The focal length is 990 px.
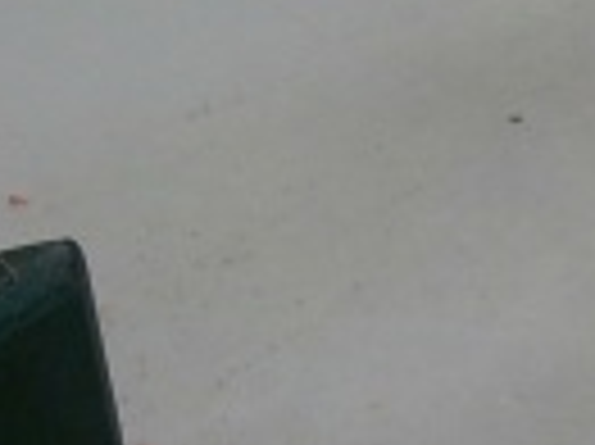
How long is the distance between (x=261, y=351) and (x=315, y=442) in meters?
0.025

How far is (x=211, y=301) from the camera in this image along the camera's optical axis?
21.2 cm

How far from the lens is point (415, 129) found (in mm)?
251

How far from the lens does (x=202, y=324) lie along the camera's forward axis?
0.680ft

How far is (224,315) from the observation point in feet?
0.686

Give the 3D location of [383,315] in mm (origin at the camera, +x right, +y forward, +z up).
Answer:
(18, 206, -19)

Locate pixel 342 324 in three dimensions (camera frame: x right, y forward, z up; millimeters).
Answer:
(10, 205, -21)

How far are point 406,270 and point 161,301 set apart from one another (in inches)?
1.98

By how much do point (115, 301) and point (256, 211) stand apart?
0.125 feet

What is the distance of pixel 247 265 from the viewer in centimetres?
21.9

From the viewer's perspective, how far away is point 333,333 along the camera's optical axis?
20.3 cm

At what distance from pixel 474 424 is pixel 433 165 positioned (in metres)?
0.077

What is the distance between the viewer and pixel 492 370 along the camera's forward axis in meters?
0.193

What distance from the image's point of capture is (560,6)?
287 mm

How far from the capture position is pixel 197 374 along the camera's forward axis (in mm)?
198

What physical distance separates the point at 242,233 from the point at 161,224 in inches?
0.70

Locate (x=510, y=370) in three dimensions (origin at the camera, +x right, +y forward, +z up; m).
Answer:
(0.042, 0.192, -0.029)

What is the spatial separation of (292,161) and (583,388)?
9.2 centimetres
